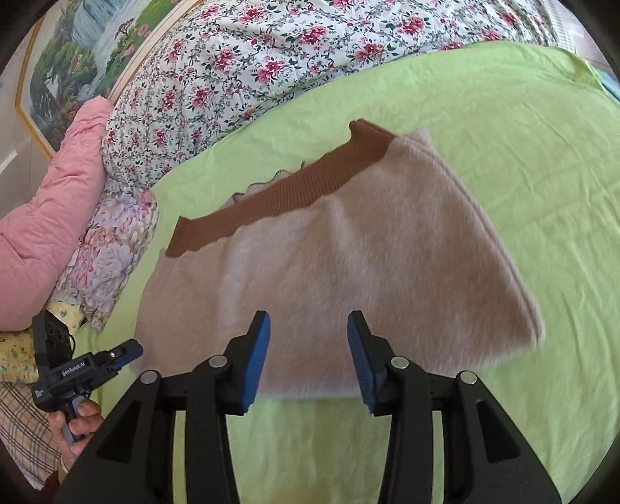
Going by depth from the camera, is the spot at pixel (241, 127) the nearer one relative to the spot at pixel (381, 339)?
no
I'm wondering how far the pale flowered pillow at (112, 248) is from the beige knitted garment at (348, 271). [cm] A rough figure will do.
Close to 70 centimeters.
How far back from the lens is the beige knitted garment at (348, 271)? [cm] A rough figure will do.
18 centimeters from the camera.
